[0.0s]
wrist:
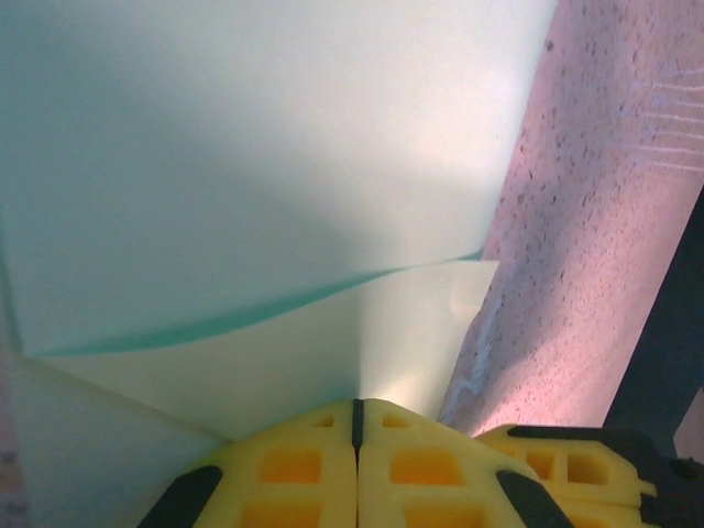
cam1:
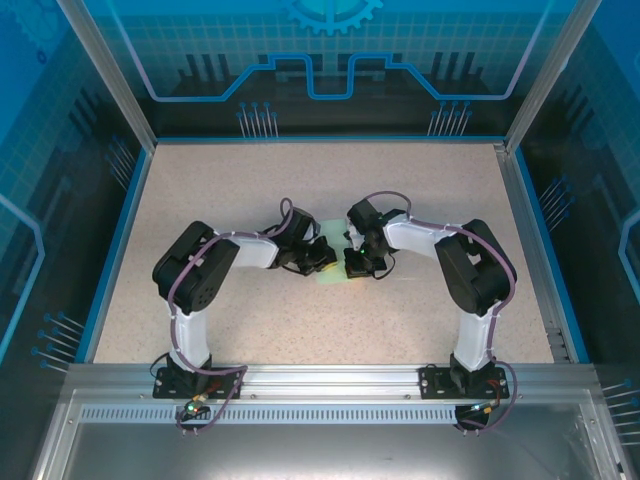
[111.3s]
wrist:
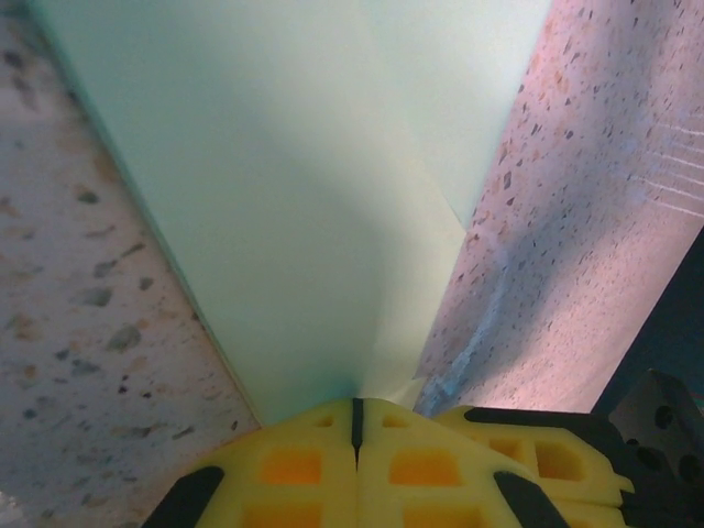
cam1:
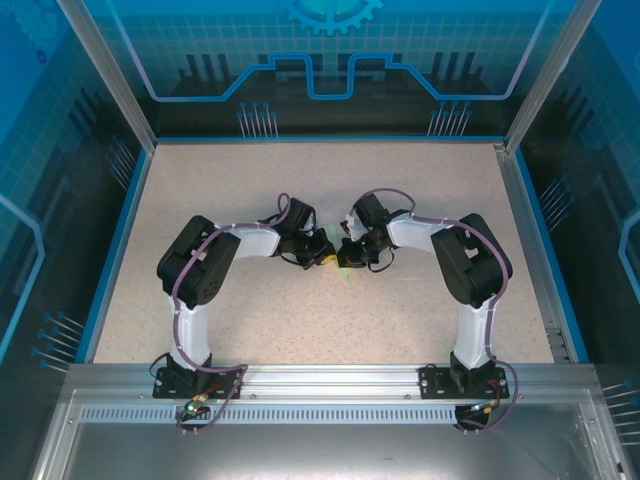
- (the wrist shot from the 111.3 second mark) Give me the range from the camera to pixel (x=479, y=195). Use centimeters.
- It's roughly 9.3 centimeters from the lens.
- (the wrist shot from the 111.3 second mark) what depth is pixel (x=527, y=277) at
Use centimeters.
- About 13.9 centimeters.
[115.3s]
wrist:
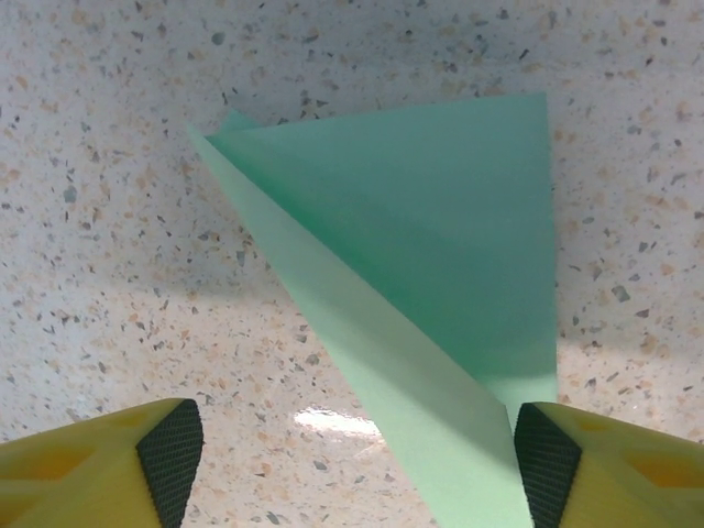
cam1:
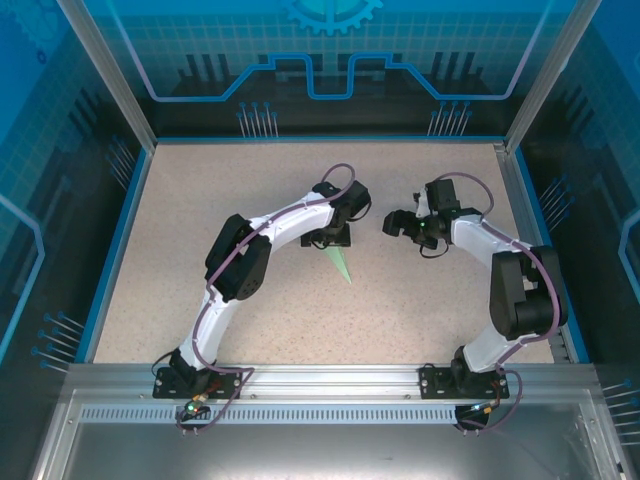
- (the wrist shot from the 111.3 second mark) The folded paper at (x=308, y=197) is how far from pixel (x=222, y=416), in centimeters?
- Approximately 3.8 centimeters.
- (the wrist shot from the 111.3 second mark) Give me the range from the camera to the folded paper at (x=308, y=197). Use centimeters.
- It's about 6.0 centimeters away.
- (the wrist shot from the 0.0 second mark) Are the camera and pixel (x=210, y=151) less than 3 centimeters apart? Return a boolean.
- False
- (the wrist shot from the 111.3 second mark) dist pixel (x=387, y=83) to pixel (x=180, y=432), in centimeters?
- They're about 6.0 centimeters apart.
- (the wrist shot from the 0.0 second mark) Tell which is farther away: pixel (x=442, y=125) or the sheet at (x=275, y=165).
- I think pixel (x=442, y=125).
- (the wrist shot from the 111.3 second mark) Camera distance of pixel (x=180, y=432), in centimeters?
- 6.4 centimeters from the camera.
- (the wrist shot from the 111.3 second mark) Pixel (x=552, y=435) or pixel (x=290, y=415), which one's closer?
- Pixel (x=290, y=415) is in front.
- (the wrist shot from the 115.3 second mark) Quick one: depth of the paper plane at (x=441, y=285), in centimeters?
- The camera is 11.2 centimeters from the paper plane at (x=441, y=285).
